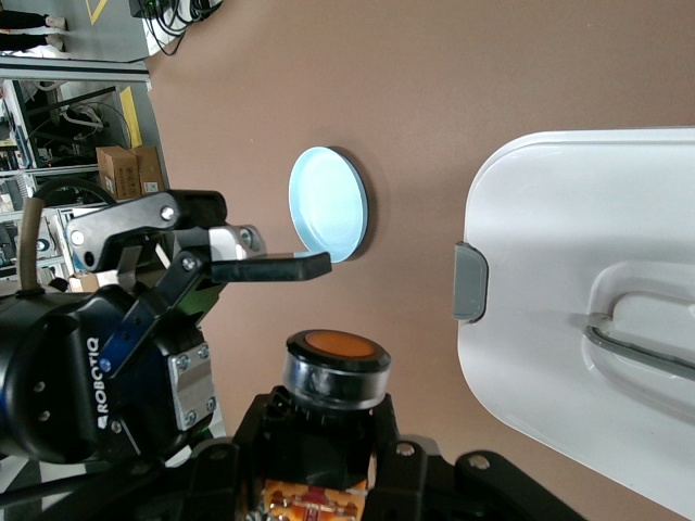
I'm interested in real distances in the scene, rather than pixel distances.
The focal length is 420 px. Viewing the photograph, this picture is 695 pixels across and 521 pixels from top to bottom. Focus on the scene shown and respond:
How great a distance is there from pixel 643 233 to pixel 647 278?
2.8cm

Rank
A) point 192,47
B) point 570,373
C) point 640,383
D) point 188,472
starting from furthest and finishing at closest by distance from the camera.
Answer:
point 192,47, point 570,373, point 640,383, point 188,472

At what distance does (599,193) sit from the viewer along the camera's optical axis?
25.7 centimetres

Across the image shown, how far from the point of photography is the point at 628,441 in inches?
10.99

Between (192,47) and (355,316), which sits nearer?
(355,316)

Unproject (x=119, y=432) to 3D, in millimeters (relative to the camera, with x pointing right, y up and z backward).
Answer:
(-112, -83, -202)

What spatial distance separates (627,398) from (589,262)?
9.4 centimetres

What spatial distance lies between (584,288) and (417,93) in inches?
13.23

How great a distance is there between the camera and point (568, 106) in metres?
0.396

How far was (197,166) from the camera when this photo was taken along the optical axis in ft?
3.318

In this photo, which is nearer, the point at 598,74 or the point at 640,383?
the point at 640,383

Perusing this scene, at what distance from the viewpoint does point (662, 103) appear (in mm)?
344

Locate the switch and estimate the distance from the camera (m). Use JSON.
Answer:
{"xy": [333, 375], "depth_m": 0.125}

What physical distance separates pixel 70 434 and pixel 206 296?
0.306 feet

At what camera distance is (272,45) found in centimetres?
70.1

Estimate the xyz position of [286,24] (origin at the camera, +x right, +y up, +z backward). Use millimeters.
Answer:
(-102, 378, -663)

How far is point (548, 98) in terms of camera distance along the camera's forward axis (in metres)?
0.407

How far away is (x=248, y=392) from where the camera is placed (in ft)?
3.655
